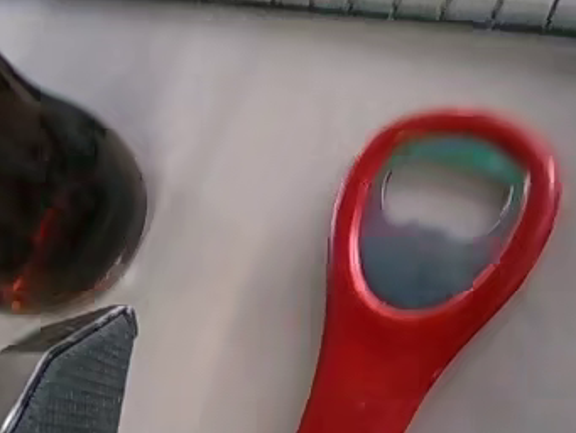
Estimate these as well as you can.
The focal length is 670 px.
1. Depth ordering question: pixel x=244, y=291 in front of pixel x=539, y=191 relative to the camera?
no
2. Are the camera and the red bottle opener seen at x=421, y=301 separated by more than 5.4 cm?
yes
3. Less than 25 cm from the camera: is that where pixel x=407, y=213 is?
yes
